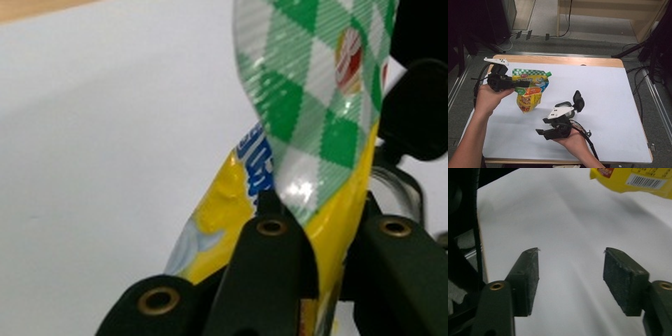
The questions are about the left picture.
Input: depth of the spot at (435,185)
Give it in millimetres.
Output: Around 413 mm.
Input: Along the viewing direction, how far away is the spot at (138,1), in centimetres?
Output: Around 41.1 cm.
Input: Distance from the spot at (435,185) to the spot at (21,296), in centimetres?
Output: Looks like 42.0 cm.
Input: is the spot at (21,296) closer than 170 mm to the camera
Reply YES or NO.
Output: NO
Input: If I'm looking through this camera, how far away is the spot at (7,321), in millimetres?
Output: It's roughly 224 mm from the lens.
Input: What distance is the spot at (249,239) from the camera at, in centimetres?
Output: Estimated at 7.4 cm.
